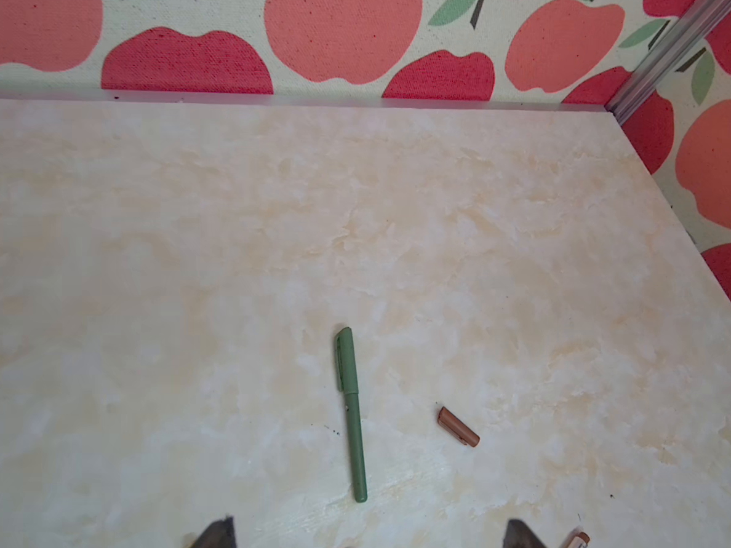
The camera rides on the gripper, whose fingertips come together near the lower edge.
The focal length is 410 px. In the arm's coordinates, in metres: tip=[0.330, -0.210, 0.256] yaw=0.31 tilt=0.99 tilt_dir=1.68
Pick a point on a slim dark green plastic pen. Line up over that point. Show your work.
Slim dark green plastic pen: pixel (352, 415)
Where the gripper would land: (273, 537)
Error right in the picture ≈ 0.058 m
Error up in the picture ≈ 0.085 m
Picture right, in the arm's axes = (cos(yaw), sin(yaw)) = (cos(0.31), sin(0.31)) = (0.952, 0.305)
Picture up, in the arm's axes = (-sin(yaw), cos(yaw)) = (-0.305, 0.952)
Move = error right × picture right + error up × picture up = 0.058 × (0.952, 0.305) + 0.085 × (-0.305, 0.952) = (0.029, 0.099) m
Goal = tip + move = (0.330, -0.210) + (0.029, 0.099) = (0.359, -0.111) m
Length of the move = √(0.029² + 0.099²) = 0.103 m
Lined up before the move (within 0.02 m)? 0.103 ≥ 0.02, so no
